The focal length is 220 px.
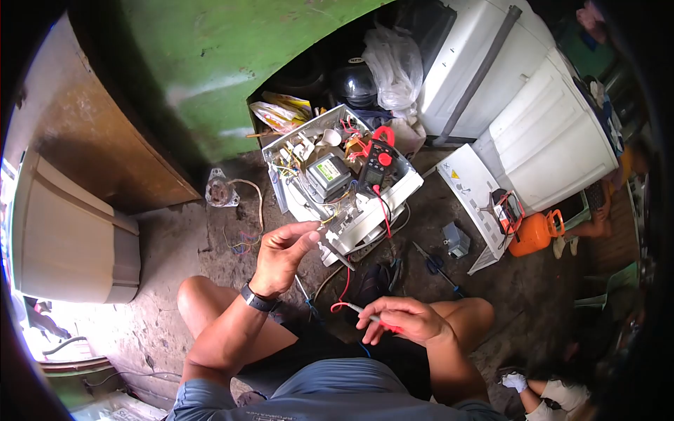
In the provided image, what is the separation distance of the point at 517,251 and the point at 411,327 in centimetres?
101.6

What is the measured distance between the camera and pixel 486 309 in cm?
46.2

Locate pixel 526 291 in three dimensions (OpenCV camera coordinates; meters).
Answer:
(1.196, 0.514, 0.893)

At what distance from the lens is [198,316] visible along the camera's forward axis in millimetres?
332

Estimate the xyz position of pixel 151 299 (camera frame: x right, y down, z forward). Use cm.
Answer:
(-83.7, 41.2, 64.3)

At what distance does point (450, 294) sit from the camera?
83.7 centimetres

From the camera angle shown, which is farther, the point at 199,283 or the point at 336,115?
the point at 336,115

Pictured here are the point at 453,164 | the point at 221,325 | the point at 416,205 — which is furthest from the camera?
the point at 416,205

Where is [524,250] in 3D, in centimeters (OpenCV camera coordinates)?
(96.9, 21.0, 78.8)

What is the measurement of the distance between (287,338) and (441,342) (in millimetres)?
354

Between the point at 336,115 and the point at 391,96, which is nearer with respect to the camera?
the point at 336,115

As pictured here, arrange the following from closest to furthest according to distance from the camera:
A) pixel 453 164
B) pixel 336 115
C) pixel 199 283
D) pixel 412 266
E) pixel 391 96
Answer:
1. pixel 199 283
2. pixel 336 115
3. pixel 391 96
4. pixel 453 164
5. pixel 412 266

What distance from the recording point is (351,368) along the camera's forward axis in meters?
0.338

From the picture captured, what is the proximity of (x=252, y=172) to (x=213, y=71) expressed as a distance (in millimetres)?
505

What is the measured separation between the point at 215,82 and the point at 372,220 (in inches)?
21.35

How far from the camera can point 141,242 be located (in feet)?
2.342

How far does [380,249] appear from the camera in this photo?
88.3 centimetres

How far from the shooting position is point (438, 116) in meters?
0.816

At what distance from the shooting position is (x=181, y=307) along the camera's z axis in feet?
1.105

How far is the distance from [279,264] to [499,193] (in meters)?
0.896

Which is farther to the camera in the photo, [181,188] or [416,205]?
[416,205]

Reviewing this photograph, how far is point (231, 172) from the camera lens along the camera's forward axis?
0.863 meters

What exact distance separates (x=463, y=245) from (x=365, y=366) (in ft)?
2.313
